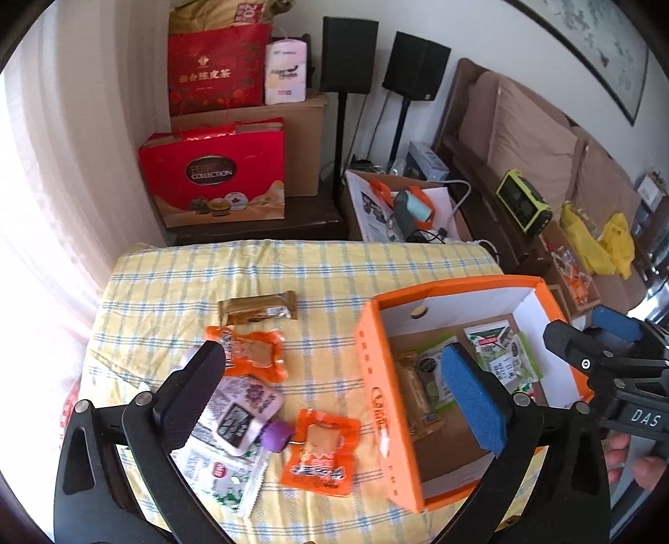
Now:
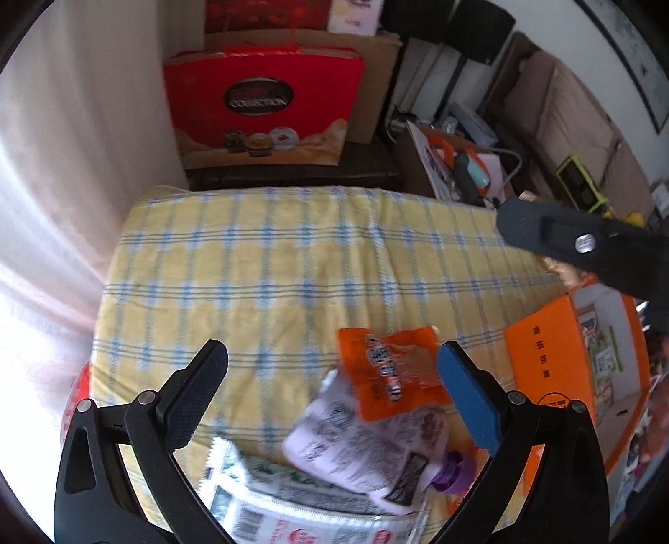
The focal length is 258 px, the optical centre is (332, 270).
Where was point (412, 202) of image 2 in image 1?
[288, 246]
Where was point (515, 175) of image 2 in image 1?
[463, 203]
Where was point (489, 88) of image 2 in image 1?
[442, 121]
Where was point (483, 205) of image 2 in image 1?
[421, 237]
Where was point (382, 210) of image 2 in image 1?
[261, 254]
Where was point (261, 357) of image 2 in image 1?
[172, 342]
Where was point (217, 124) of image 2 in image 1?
[185, 192]
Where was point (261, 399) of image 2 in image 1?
[168, 365]
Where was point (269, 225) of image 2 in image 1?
[190, 268]
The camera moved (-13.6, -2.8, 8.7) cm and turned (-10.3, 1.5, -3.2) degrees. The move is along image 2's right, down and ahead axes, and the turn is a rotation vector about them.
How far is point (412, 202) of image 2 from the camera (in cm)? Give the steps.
Same point in image 1: (288, 246)
Lens distortion: small
Corrected for the turn = (288, 246) rotated by (10.3, -1.5, 3.2) degrees = (282, 195)
Shift in x = 282 − 412 = -130 px
Pixels from centre = 282 − 332 = -50 px
Depth = (focal length × move right − pixels from centre × move ahead) ÷ shift = (258 × (-13.6) − (-50) × 8.7) ÷ (-130) = (-3508.8 − (-435)) ÷ (-130) = -3073.8 ÷ (-130) = 23.6 cm
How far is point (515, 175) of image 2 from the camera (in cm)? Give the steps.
Same point in image 1: (463, 203)
Lens distortion: too large to triangulate
Depth ≈ 58.4 cm
